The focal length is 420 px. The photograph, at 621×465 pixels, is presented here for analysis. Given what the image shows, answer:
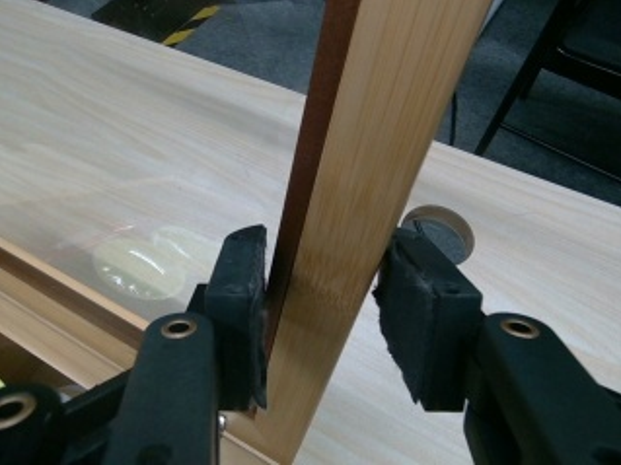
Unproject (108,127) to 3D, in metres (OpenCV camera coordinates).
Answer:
(-0.166, -0.086, 0.335)

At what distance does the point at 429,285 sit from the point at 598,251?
280 mm

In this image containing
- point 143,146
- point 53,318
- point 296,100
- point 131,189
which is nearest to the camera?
point 53,318

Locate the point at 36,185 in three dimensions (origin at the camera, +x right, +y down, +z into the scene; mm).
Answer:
(-204, -35, 301)

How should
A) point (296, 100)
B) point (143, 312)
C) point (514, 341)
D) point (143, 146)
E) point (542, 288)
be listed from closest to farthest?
point (514, 341) → point (143, 312) → point (542, 288) → point (143, 146) → point (296, 100)

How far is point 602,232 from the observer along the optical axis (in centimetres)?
30.4

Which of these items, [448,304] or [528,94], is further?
[528,94]

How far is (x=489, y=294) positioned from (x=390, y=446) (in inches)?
4.48

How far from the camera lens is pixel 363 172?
0.067m

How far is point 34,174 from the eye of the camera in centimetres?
30.7

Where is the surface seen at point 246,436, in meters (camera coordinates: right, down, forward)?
(-0.023, 0.072, 0.148)

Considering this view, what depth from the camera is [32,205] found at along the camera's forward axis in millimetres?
292

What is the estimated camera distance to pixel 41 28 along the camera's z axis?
401 millimetres

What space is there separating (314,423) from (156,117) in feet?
0.863

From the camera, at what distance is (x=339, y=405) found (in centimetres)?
23.4

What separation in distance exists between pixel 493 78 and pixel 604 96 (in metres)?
0.327

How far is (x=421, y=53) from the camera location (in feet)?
0.185

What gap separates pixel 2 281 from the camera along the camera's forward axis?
0.176m

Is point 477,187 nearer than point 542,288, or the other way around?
point 542,288

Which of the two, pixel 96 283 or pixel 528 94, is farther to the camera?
pixel 528 94

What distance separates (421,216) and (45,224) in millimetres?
265

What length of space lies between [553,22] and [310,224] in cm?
97.1

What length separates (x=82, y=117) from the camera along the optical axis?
33.9cm
